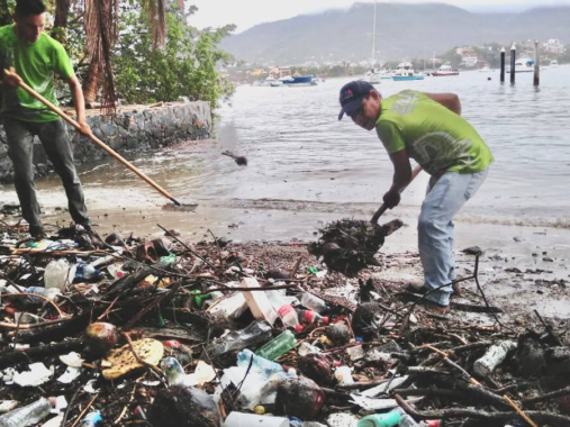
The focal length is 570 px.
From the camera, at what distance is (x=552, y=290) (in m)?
4.24

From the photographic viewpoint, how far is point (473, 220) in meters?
6.93

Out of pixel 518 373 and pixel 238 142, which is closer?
pixel 518 373

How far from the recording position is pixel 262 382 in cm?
241

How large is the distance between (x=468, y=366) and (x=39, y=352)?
1960 mm

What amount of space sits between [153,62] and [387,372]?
654 inches

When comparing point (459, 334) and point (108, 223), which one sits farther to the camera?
point (108, 223)

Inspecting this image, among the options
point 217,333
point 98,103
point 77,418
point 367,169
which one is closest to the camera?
point 77,418

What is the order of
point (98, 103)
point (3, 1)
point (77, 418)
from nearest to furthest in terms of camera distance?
point (77, 418), point (3, 1), point (98, 103)

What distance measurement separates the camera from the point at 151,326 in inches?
118

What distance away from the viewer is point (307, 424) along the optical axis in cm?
217

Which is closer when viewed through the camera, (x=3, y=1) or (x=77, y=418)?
(x=77, y=418)

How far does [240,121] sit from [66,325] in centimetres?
2584

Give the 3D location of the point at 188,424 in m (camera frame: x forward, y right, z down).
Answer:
(2.04, -0.35, 0.76)

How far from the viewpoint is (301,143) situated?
56.3 ft

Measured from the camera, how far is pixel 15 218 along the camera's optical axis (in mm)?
6512

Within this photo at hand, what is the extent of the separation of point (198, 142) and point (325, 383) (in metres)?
15.2

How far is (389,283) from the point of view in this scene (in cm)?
434

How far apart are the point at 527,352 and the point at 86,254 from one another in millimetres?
2959

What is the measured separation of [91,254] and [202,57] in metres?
15.9

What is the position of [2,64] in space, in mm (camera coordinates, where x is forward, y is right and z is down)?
(4727, -2371, -1252)

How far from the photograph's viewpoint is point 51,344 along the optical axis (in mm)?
2678

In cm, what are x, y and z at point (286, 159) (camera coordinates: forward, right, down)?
(1380, 2, -132)
